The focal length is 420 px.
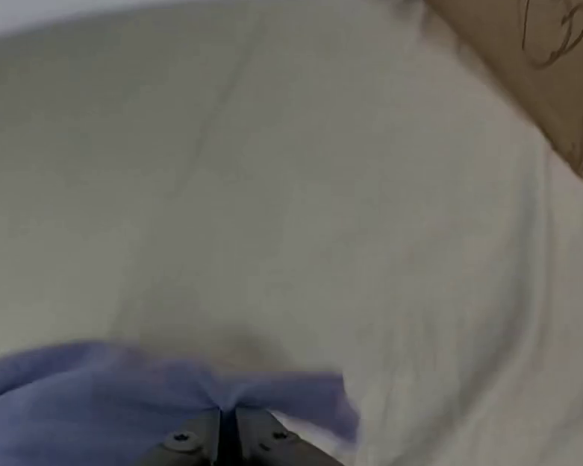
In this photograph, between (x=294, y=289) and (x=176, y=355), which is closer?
(x=176, y=355)

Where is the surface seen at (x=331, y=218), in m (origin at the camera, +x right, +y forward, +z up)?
(0.031, 0.321, 0.011)

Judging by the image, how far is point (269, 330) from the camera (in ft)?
0.844

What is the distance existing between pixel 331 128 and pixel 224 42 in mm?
264

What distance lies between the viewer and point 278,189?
0.344 meters

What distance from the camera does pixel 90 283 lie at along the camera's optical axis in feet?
0.905

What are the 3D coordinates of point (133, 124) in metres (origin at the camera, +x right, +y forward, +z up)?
(-0.163, 0.412, 0.115)

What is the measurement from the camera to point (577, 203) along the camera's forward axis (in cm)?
34.3

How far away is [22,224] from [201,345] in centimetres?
20.3

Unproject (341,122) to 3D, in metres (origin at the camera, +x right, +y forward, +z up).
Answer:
(0.051, 0.411, 0.109)

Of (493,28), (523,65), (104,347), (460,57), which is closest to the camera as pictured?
(104,347)

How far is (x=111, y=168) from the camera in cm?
36.2

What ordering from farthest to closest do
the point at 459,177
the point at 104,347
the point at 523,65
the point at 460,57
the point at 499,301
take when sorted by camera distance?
1. the point at 460,57
2. the point at 523,65
3. the point at 459,177
4. the point at 499,301
5. the point at 104,347

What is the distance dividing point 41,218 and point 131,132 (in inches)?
5.23

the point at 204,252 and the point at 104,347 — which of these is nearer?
the point at 104,347

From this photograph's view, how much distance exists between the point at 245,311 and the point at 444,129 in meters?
0.282

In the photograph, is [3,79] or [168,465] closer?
[168,465]

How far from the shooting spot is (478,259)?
29.7cm

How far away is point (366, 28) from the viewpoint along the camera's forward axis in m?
0.599

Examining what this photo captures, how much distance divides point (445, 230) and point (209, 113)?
259 millimetres

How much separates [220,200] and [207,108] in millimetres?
146

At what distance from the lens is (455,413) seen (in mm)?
221

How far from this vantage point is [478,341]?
25.2 cm
